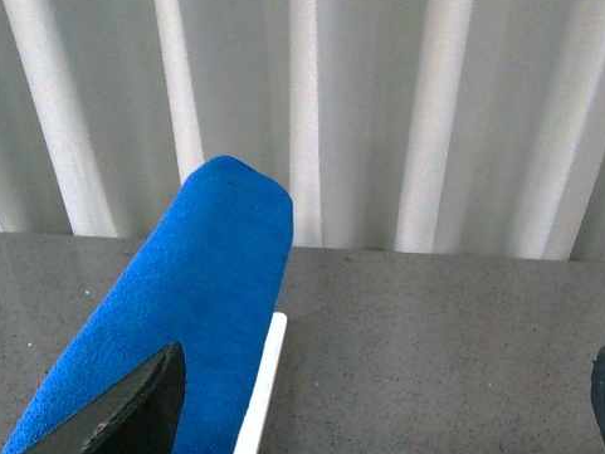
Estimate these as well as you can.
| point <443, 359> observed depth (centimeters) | 49.1 |
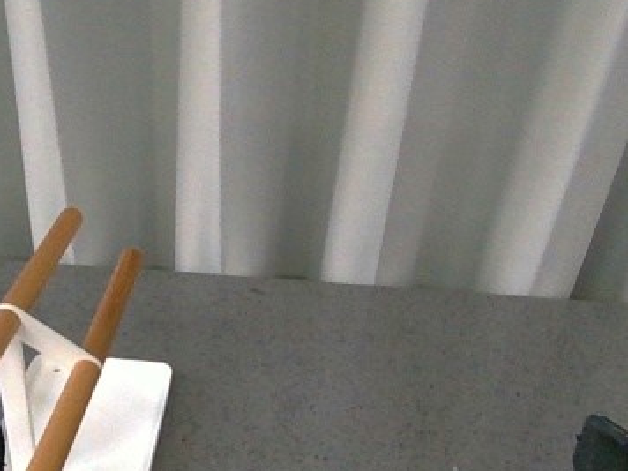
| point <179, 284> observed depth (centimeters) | 66.4 |
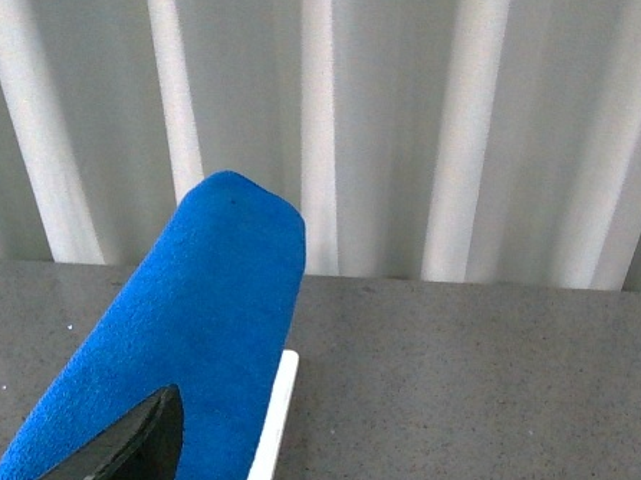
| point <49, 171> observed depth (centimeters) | 64.3 |
